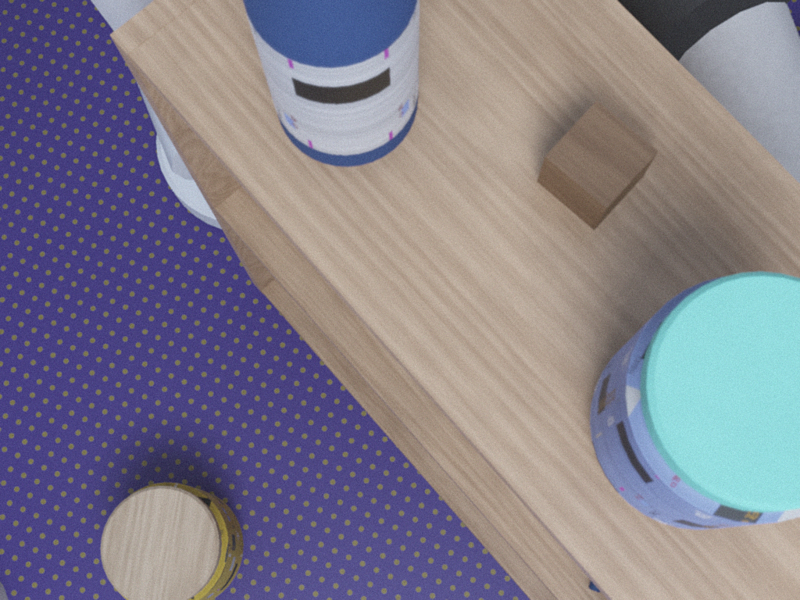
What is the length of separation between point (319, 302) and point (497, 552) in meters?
0.292

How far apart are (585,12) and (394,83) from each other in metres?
0.120

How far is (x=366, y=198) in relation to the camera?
48.5 cm

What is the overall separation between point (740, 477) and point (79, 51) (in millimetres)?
786

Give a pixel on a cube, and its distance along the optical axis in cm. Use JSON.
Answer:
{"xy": [595, 165], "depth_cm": 45.4}

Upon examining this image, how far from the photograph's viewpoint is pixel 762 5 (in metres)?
0.678

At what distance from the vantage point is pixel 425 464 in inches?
35.65

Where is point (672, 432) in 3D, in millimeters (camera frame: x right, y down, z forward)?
(82, 40, 358)

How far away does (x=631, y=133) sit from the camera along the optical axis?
0.457 meters

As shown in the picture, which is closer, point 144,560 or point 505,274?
point 505,274

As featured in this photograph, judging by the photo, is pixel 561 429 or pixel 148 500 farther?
pixel 148 500

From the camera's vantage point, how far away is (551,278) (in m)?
0.477

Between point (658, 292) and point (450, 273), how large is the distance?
8.4 centimetres

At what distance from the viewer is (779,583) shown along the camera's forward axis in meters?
0.450

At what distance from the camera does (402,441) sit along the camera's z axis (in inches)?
35.81

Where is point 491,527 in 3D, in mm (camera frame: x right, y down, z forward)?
(70, 173, 895)

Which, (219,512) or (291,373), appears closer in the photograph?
(219,512)

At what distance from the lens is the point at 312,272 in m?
0.709
